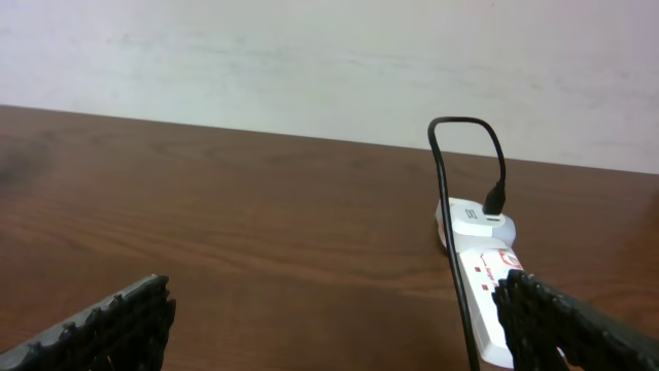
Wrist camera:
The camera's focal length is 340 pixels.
On which side of the black plug at column 495, row 200, left or right as the camera sees it, should a brace go so it doesn't tip when the gripper pushes it sideways?
Answer:
right
Would rotating the camera to the right push the black plug at column 495, row 200 further from the centre of view?
Answer:
no
Which vertical edge of the frame is not the closest one to the white adapter at column 484, row 232, right or left?
Answer:
left
Dragging the white adapter at column 484, row 232 to the right in the image: toward the centre or away from the centre?
Answer:
away from the centre
